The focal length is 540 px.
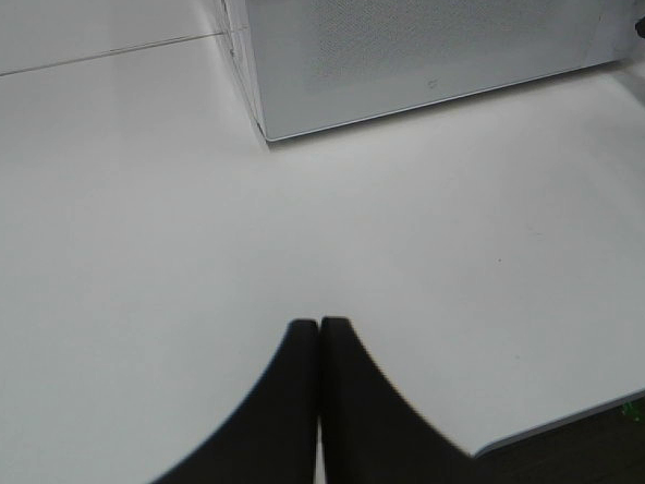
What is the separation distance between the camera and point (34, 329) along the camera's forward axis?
42.3cm

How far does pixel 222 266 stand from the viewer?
0.453 metres

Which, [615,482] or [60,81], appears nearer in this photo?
[60,81]

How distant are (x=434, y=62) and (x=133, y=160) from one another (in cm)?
31.5

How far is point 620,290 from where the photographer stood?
1.365 ft

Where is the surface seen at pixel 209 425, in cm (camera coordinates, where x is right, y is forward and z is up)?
(-7.5, 36.6, -12.2)

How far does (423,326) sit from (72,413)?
0.833 feet

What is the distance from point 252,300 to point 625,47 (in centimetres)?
46.9

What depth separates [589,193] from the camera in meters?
0.480

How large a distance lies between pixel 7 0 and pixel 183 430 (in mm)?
762

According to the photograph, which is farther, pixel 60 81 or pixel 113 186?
pixel 60 81

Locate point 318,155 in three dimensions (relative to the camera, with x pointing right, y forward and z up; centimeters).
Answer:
(-0.4, 53.5, 8.7)

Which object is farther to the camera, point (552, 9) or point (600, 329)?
point (552, 9)

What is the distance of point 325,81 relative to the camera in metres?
0.481

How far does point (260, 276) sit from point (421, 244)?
0.448 ft

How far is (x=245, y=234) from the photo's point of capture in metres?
0.474

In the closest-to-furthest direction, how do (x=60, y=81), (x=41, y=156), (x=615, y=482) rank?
(x=41, y=156) < (x=60, y=81) < (x=615, y=482)

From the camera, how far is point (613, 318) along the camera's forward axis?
15.80 inches

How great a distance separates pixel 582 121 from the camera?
1.778ft

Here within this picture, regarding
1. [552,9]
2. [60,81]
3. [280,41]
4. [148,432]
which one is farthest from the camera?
[60,81]

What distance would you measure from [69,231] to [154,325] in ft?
0.468

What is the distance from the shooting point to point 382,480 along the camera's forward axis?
6.3 centimetres

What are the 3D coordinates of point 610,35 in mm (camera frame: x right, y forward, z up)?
(291, 543, 209)
